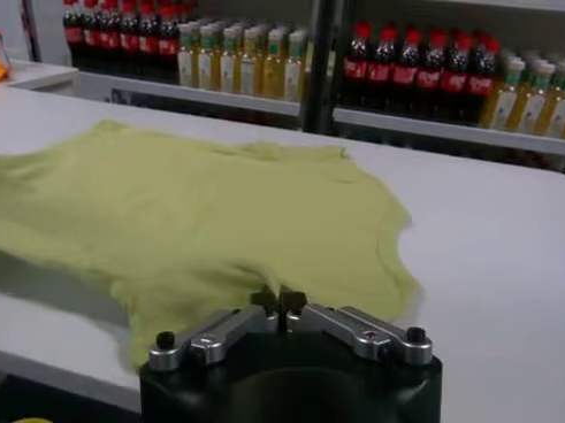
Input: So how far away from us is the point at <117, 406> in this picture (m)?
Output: 0.251 m.
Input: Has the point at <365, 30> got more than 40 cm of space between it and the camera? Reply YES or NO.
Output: YES.
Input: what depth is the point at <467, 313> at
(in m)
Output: 0.349 m.
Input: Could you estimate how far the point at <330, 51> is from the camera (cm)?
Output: 104.7 cm.
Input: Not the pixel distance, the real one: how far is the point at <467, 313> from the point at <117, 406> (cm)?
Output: 29.8 cm.
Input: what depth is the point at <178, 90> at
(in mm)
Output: 1259 mm.
